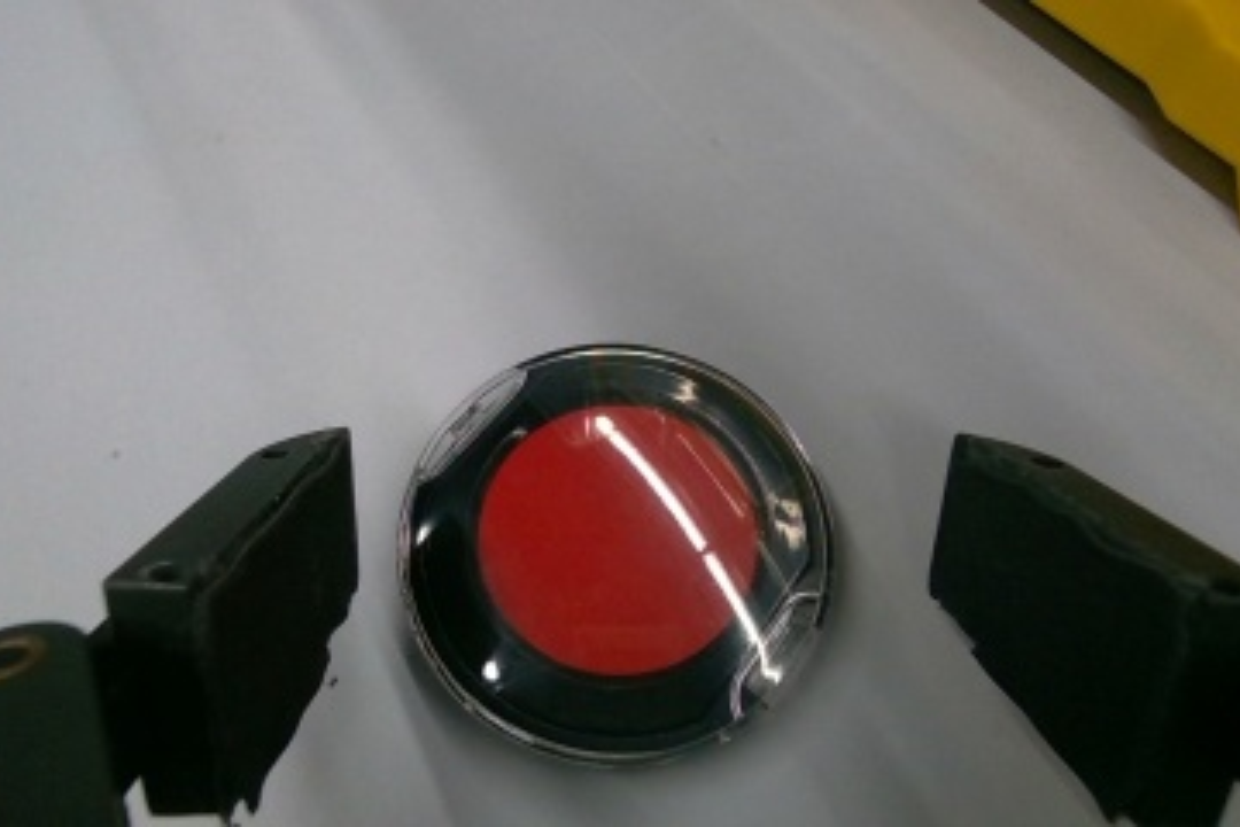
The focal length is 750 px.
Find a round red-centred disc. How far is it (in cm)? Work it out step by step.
Location: (618, 528)
Edges: (480, 539), (756, 539)
Size in the image = 756 − 480 = 276 px
Real size ≈ 4.1 cm
Distance from the camera = focal length × real size ÷ size in the image = 750 × 4.1 ÷ 276 = 11.1 cm
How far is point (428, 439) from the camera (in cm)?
12.0
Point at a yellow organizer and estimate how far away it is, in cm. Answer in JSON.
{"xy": [1214, 49], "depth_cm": 13.1}
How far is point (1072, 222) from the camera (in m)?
0.14
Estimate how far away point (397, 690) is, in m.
0.11
